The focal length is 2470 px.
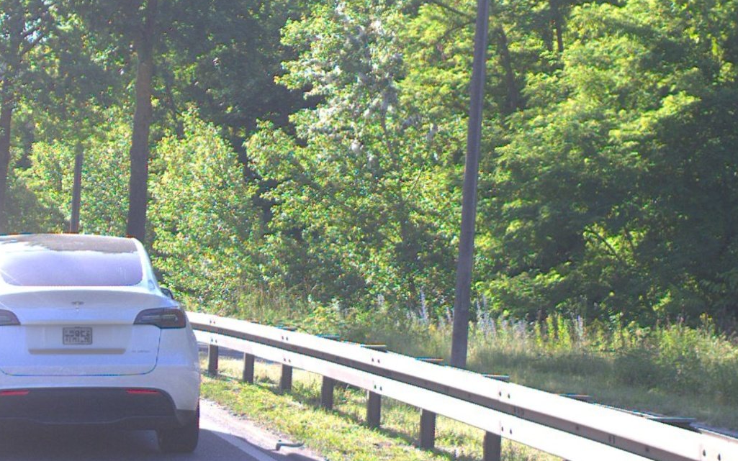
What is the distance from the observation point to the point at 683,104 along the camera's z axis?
143 feet

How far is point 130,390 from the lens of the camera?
1672cm

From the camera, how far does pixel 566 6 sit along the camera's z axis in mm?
56534

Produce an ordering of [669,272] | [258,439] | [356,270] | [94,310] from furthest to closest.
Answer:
1. [356,270]
2. [669,272]
3. [258,439]
4. [94,310]

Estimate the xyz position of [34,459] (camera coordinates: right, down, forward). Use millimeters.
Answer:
(-2393, 1627, 17519)

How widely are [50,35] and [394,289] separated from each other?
9.52 metres

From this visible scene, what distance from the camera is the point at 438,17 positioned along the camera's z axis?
60008 millimetres

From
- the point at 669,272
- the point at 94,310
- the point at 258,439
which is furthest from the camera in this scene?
the point at 669,272

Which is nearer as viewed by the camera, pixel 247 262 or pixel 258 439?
pixel 258 439

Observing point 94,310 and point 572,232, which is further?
point 572,232

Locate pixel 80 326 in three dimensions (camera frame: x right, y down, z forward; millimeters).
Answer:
(-1965, 654, 16744)

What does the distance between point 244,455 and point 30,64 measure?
3054cm

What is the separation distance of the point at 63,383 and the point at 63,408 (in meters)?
0.16

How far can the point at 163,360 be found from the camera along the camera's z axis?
55.4 feet

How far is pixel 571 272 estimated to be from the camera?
4389 cm

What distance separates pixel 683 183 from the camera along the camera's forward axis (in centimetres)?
4152

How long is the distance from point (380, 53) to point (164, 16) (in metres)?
13.3

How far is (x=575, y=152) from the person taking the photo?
41884 mm

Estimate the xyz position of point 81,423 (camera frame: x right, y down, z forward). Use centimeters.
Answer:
(-196, 131, 1672)

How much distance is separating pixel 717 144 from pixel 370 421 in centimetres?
2268

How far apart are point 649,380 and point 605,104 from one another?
15110 millimetres

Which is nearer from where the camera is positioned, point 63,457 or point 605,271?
point 63,457

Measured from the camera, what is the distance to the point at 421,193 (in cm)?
4976
